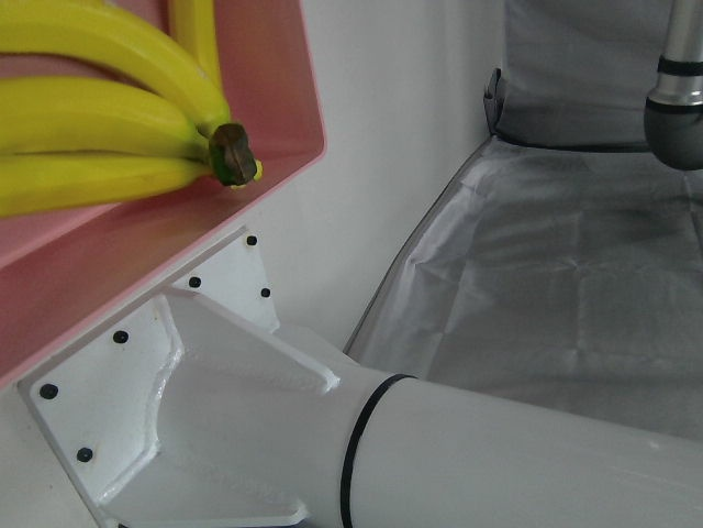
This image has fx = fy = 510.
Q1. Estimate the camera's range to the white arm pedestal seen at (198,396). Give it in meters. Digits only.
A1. 0.396

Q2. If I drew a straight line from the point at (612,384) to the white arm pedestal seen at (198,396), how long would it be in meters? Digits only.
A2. 0.491

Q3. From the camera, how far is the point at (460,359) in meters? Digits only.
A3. 0.687

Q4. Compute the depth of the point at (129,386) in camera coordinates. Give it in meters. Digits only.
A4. 0.389

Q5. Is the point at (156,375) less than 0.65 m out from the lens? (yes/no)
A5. yes

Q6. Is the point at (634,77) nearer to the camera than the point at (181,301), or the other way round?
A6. point at (181,301)

